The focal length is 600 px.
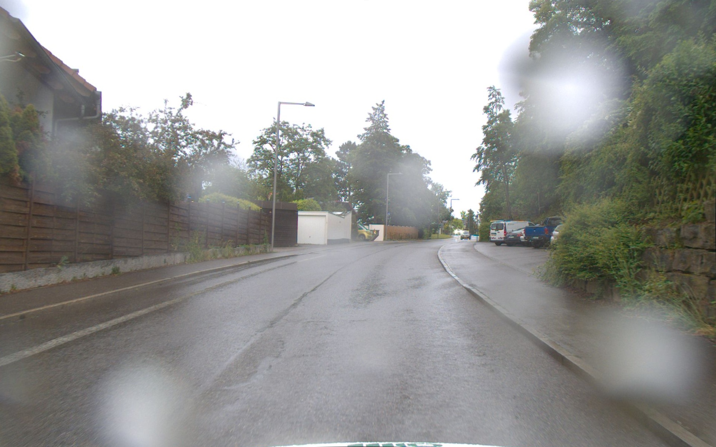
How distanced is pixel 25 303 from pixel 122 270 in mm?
5387

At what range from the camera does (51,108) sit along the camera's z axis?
17.7 m

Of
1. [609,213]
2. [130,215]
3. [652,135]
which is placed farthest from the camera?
[130,215]

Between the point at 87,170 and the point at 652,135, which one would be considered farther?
the point at 87,170

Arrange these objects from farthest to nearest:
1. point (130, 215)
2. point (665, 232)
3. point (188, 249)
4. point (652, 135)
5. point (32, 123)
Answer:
point (188, 249) → point (130, 215) → point (32, 123) → point (652, 135) → point (665, 232)

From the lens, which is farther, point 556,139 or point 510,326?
point 556,139

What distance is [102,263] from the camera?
48.8 feet

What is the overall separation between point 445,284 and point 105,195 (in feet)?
30.1

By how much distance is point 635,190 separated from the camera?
1253 cm

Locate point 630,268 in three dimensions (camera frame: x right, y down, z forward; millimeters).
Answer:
(4760, 822, 10740)

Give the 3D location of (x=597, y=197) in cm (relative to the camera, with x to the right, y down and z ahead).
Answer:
(587, -53, 1510)

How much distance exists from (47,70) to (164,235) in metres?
6.49

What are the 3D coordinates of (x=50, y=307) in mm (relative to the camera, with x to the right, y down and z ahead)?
(-5264, 1403, 10127)

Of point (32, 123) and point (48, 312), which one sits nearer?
point (48, 312)

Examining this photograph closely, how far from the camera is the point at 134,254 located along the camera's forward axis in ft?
56.3

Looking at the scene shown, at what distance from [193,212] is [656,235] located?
16.1 m

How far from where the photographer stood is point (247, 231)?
28.7m

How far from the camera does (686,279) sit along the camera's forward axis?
9195 mm

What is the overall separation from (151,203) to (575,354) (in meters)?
12.2

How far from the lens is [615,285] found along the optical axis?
1181cm

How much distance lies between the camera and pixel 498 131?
232 ft

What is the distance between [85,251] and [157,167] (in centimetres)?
300

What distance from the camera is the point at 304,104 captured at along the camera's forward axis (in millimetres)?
33355
